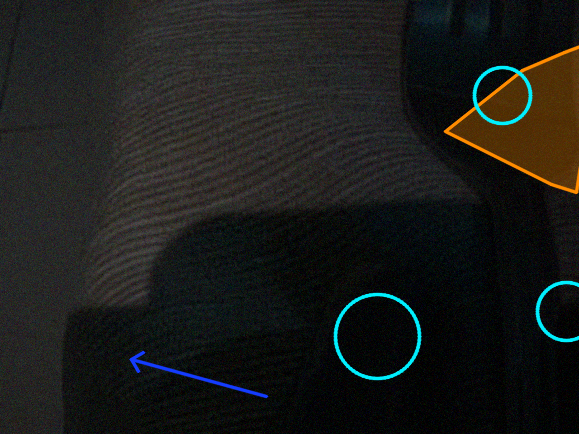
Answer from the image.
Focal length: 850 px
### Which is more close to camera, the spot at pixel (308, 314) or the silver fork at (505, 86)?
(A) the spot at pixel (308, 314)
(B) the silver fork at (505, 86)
A

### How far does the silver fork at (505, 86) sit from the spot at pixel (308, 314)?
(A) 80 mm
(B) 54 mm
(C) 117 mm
B

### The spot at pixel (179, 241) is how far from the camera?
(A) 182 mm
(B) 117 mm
B

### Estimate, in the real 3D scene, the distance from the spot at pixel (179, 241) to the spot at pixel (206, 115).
23 mm

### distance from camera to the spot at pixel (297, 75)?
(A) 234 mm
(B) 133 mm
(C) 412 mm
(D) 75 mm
B

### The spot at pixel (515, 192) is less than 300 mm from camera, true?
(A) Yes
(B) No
A

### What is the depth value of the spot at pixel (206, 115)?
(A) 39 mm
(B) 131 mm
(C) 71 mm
B

